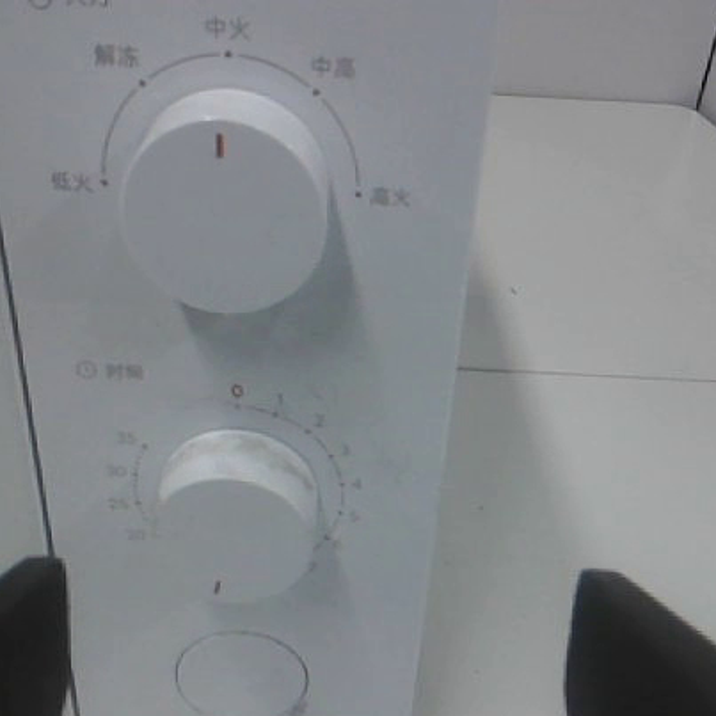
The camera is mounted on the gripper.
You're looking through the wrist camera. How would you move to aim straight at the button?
2.1 cm left / 8.1 cm down
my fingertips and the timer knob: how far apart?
6.8 cm
